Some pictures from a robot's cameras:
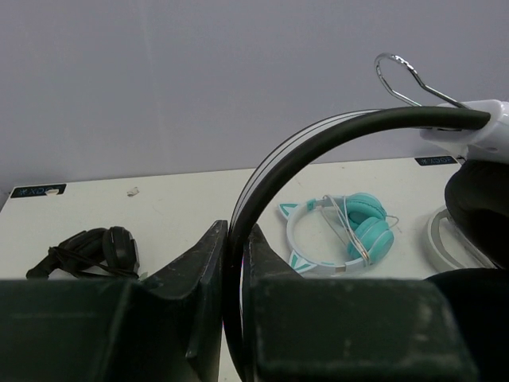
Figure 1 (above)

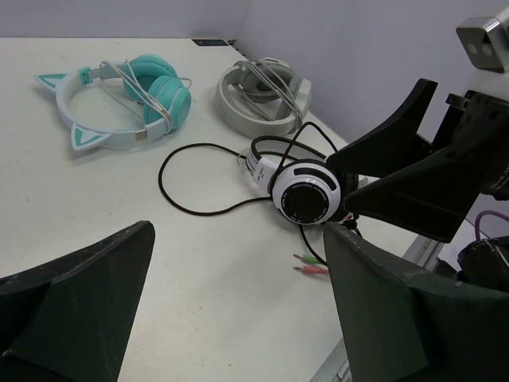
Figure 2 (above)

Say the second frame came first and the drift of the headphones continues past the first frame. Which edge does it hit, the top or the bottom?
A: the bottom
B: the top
A
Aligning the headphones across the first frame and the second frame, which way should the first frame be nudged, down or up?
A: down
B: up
B
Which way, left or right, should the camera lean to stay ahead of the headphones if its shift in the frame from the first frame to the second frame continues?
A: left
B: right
A
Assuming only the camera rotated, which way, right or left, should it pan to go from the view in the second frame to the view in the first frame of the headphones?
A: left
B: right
A
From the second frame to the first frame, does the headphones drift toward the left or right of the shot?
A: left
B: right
B
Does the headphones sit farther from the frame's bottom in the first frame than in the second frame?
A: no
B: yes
A
